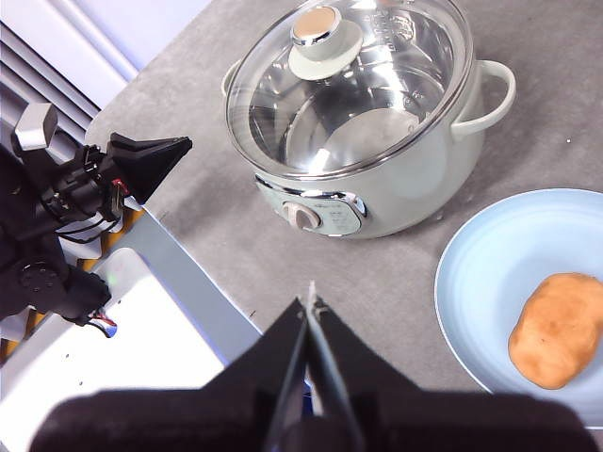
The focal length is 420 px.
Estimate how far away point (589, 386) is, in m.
0.325
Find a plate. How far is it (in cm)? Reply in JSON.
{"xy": [480, 273], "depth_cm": 39.6}
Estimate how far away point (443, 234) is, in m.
0.434
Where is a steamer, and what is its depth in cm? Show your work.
Position in the image: (396, 198)
Edge pixels: (262, 192), (468, 25)
Apparent size = √((468 - 262)² + (192 - 25)²) = 265 px
Real size ≈ 24.2 cm
Depth = focal length × real size / apparent size = 420 × 24.2 / 265 = 38.4 cm
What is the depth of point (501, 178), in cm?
43.9
